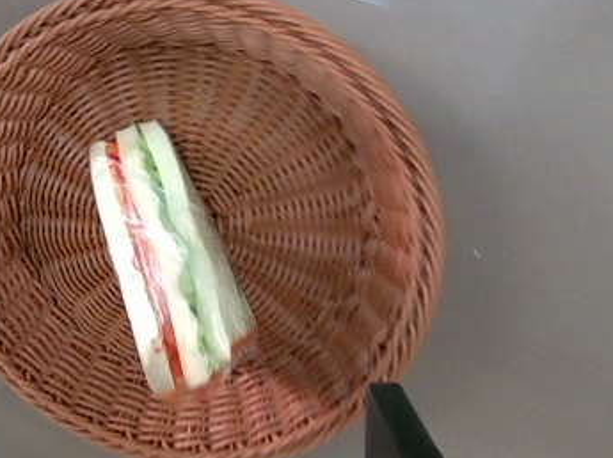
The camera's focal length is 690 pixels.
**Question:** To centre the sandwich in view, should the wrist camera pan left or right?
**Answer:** Left.

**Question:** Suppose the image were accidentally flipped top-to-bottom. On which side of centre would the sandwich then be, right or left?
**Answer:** Left.

